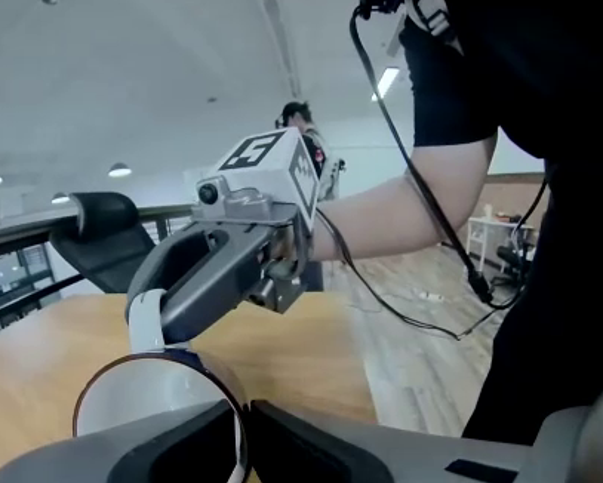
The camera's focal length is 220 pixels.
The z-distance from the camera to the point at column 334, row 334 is 12.4 inches.
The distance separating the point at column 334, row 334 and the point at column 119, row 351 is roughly 12.6 inches.
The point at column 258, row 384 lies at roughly 8.1 inches from the camera.
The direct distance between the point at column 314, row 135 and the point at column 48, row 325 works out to 70.9 inches.
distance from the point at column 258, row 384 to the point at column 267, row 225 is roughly 6.7 inches
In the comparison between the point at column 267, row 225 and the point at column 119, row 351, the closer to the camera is the point at column 267, row 225.
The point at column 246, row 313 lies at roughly 14.8 inches from the camera.
